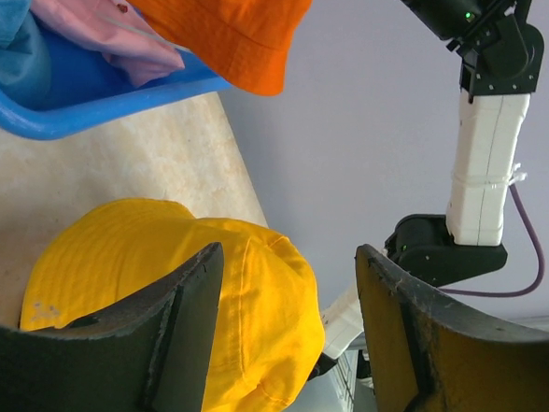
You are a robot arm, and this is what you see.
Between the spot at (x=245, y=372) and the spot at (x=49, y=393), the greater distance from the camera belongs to the spot at (x=245, y=372).
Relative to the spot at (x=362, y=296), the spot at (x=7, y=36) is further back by 157mm.
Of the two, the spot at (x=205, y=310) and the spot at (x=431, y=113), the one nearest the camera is the spot at (x=205, y=310).
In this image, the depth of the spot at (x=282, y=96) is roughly 756mm.
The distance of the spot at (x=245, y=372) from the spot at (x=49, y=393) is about 192mm.
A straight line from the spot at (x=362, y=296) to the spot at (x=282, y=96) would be 674mm long.
